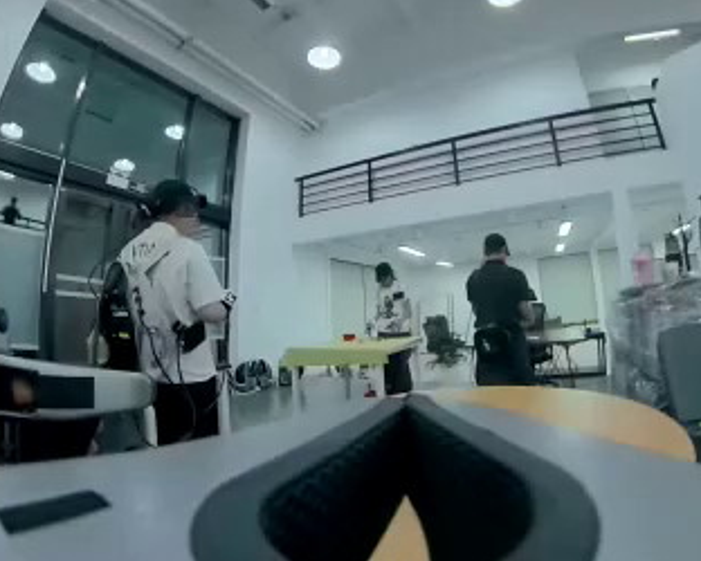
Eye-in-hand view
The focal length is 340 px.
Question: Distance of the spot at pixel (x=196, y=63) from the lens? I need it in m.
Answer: I'd say 4.742 m.

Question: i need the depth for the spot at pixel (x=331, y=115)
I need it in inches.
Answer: 258.3 in.

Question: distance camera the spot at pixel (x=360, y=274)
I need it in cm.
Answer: 809.3 cm or so.

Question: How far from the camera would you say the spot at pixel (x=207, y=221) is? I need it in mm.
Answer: Roughly 5544 mm.

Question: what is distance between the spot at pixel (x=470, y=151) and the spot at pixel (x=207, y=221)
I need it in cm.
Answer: Straight line: 442.2 cm.

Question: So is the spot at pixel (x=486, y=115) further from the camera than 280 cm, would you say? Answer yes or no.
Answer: Yes

